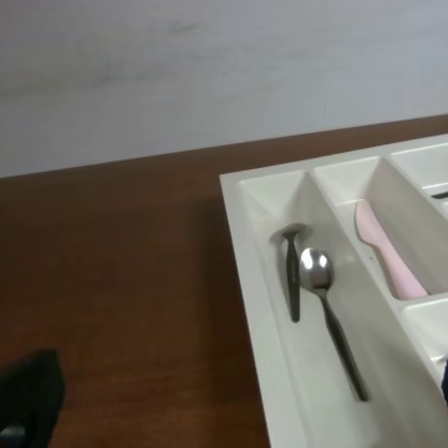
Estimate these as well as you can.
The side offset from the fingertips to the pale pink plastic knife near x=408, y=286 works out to 12.3 cm right.
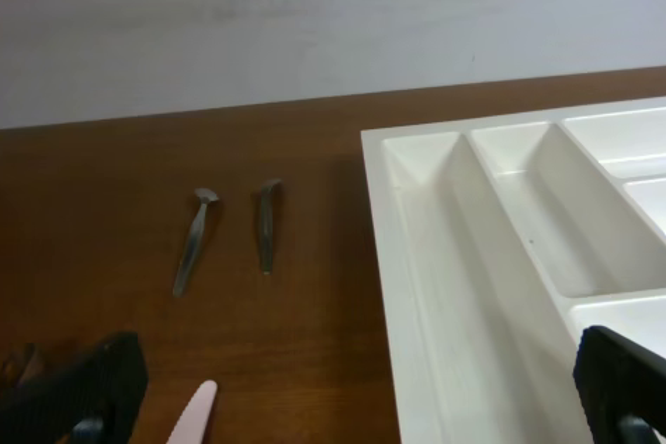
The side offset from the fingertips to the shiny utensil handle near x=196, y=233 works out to 14.7 cm left.
